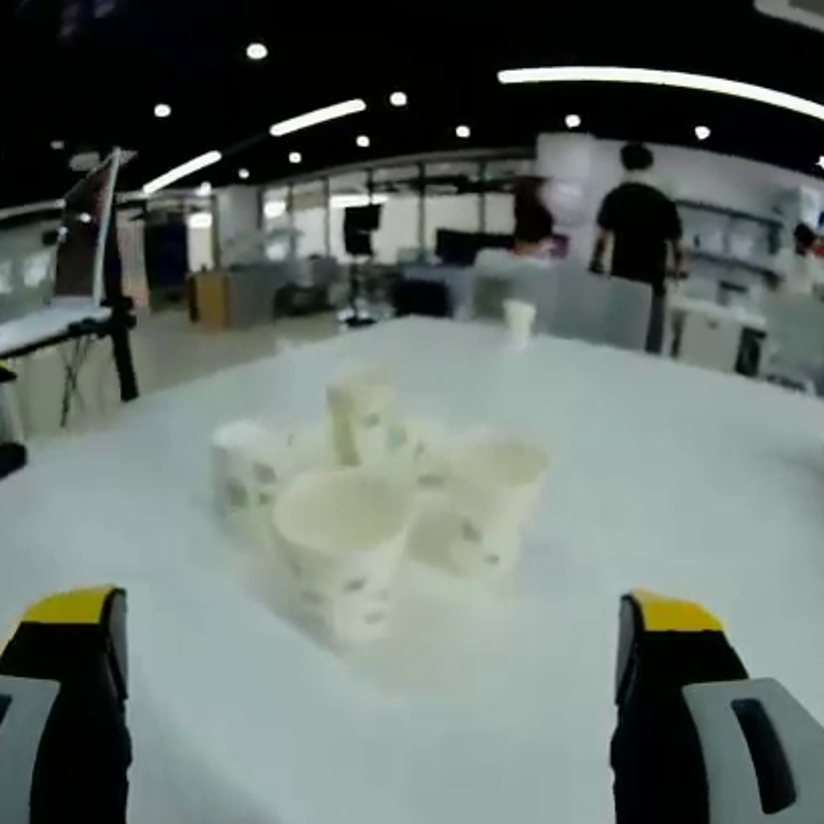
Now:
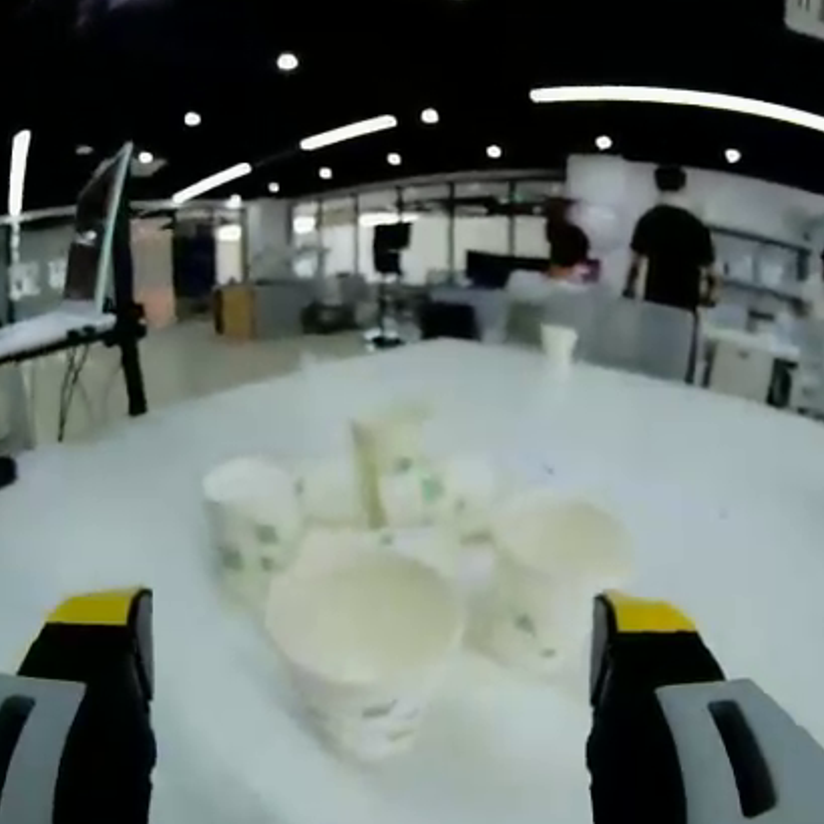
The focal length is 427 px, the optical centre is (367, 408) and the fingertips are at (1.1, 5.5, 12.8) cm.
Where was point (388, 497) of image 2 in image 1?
[361, 444]
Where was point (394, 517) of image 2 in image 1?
[366, 459]
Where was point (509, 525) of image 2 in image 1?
[456, 457]
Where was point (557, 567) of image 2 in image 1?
[491, 485]
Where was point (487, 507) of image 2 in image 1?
[443, 452]
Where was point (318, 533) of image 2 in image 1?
[305, 474]
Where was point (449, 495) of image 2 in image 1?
[411, 442]
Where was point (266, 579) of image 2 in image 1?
[265, 508]
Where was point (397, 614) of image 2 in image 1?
[367, 512]
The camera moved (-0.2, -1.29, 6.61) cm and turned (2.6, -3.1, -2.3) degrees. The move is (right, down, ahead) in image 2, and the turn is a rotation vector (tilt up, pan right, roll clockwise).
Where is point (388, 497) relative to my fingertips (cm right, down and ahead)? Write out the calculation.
In image 1: (361, 444)
Lens distortion: small
With the camera's turn undone = (361, 444) rotated by (-2.6, 3.1, 2.3) degrees = (382, 464)
Disparity in y = 464 - 497 = -33 px
Pixels from centre = 464 - 408 = 56 px
Depth = (focal length · move down - pixels from centre · move ahead) / disparity = (427 · (-1.29) - 56 · 6.61) / (-33) = (-550.83 - 370.16) / (-33) = -920.99 / (-33) = 27.9 cm
Right of the camera = (x - centre x) · depth / focal length = (388 - 367) · 27.9 / 427 = 1.4 cm
Down from the camera = (y - centre y) · depth / focal length = (497 - 408) · 27.9 / 427 = 5.8 cm
Offset = (right, down, depth) - fingertips = (1.4, 5.8, 27.9) - (1.1, 5.5, 12.8) = (0.3, 0.3, 15.1) cm
Between the fingers? no
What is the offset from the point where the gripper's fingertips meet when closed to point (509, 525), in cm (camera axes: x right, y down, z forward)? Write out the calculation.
In image 1: (456, 457)
Lens distortion: too large to triangulate
Depth ≈ 20.0 cm
Right of the camera ≈ 7.1 cm
Down from the camera ≈ 5.9 cm
Offset = (right, down, depth) - fingertips = (7.1, 5.9, 20.0) - (1.1, 5.5, 12.8) = (6.0, 0.4, 7.2) cm
Between the fingers? no
